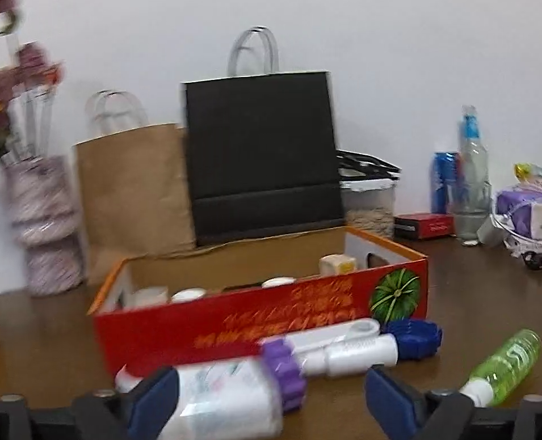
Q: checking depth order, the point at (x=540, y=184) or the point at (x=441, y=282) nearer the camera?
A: point at (x=441, y=282)
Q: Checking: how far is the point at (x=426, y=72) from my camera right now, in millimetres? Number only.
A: 840
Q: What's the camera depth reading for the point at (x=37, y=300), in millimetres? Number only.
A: 645
